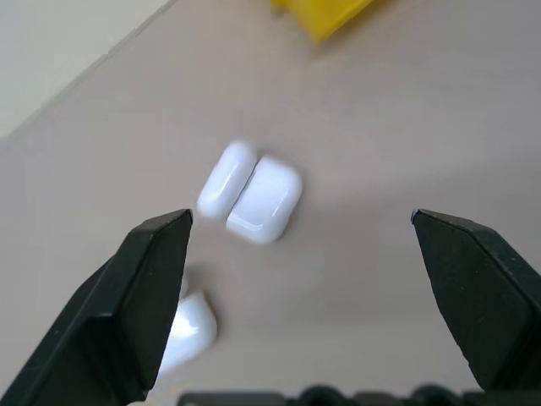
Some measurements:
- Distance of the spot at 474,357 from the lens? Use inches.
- roughly 2.9 in
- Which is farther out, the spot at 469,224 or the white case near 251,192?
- the white case near 251,192
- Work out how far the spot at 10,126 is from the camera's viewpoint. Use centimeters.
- roughly 25.7 cm
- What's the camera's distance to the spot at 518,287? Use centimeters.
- roughly 6.3 cm
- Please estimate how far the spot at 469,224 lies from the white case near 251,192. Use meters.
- roughly 0.124 m
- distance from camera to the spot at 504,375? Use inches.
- roughly 2.6 in
